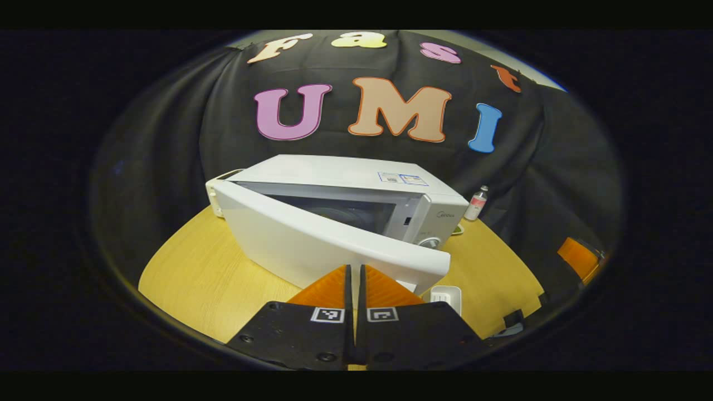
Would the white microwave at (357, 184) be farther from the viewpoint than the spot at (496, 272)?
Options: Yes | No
No
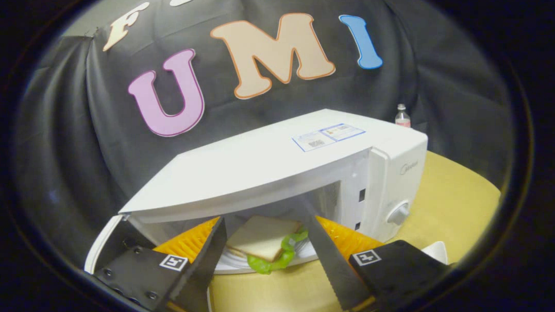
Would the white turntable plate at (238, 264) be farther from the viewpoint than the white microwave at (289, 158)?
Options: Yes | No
Yes
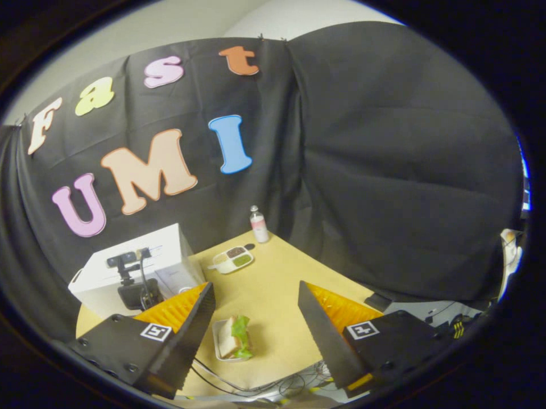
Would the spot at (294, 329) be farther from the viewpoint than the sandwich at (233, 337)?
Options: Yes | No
Yes
